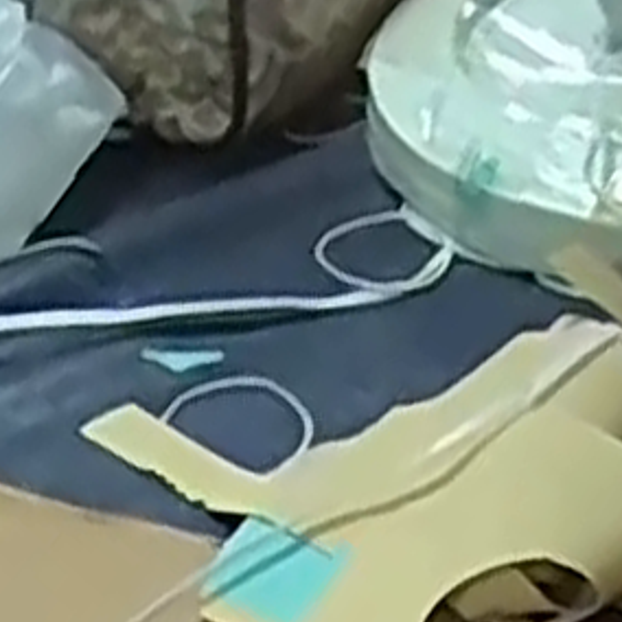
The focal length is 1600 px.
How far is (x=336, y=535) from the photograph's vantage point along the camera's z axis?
1.563 feet

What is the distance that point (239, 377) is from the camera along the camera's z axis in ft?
1.82

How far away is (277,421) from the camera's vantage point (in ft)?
1.75

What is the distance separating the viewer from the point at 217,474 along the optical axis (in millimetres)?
514

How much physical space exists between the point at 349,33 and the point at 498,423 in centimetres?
24.6

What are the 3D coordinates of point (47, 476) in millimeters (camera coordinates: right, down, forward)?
(-86, 54, 519)

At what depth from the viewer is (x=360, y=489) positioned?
0.49 metres

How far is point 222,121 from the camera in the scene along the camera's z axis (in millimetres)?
667

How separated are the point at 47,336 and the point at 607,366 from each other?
0.650 ft

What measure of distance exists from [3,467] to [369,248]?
17.1 cm

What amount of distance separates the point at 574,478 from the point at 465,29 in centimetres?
25.1

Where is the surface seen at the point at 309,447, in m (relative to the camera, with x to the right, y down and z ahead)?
(0.000, 0.044, 0.517)

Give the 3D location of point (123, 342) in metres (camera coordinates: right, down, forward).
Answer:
(-0.067, 0.011, 0.571)

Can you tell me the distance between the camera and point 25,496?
1.652ft

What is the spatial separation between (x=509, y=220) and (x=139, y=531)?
0.612 feet

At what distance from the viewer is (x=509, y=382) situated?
503 mm

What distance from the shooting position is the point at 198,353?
56.5 centimetres
